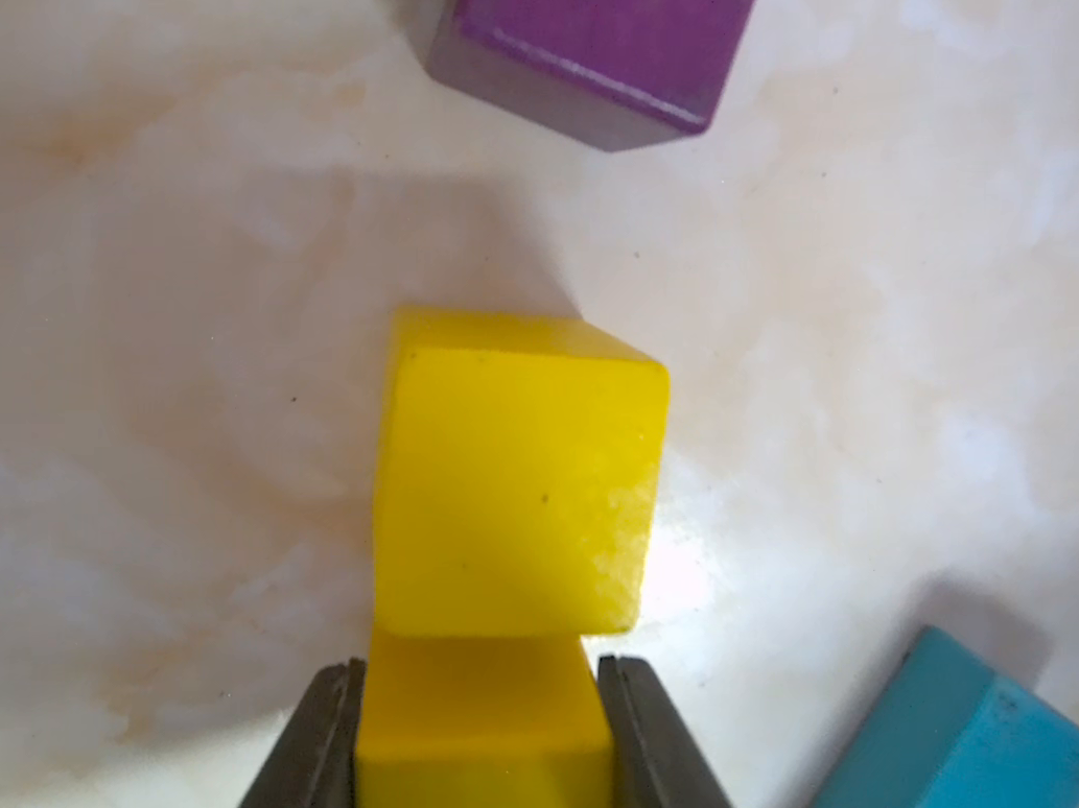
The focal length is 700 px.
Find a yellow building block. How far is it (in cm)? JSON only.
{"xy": [524, 419], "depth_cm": 7.4}
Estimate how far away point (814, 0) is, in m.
0.105
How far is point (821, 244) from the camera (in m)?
0.111
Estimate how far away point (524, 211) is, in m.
0.102
